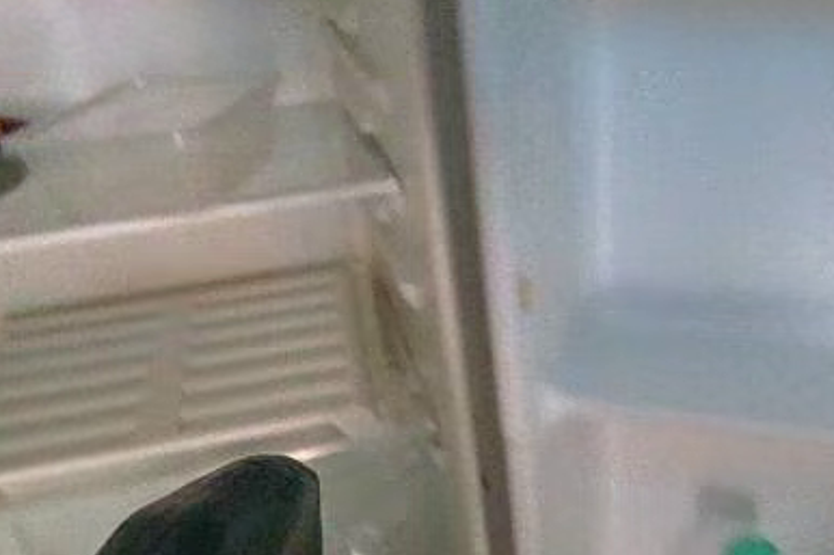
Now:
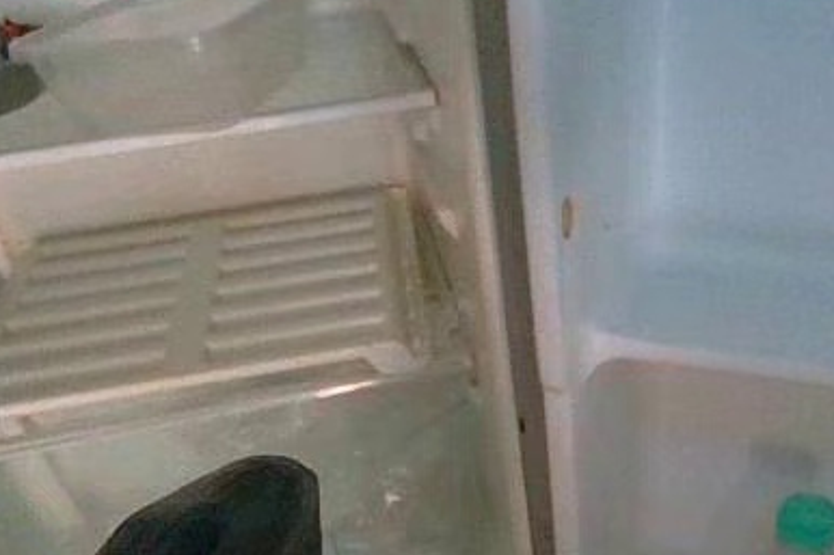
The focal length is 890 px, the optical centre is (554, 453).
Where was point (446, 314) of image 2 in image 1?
[407, 380]
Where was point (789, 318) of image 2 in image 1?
[724, 375]
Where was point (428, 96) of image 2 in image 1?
[391, 182]
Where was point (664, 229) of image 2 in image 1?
[610, 299]
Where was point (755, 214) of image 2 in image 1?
[690, 284]
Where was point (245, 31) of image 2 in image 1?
[220, 124]
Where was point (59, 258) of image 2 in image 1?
[30, 334]
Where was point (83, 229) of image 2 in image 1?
[53, 307]
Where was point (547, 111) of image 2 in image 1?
[504, 199]
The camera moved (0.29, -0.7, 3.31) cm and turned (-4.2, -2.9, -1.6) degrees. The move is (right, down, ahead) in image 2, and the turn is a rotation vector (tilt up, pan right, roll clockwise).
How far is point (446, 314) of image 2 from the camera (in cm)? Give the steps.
Match in image 1: (407, 380)
Lens distortion: small
Corrected for the turn = (407, 380) rotated by (4.2, 2.9, 1.6) degrees = (455, 311)
Shift in x = 455 - 446 = 9 px, too small to triangulate
Depth by eye: about 58.2 cm
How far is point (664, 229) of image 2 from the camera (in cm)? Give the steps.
Match in image 1: (610, 299)
Lens distortion: small
Corrected for the turn = (610, 299) rotated by (4.2, 2.9, 1.6) degrees = (662, 232)
Shift in y = 232 - 229 = 3 px, too small to triangulate
Depth by eye: about 35.8 cm
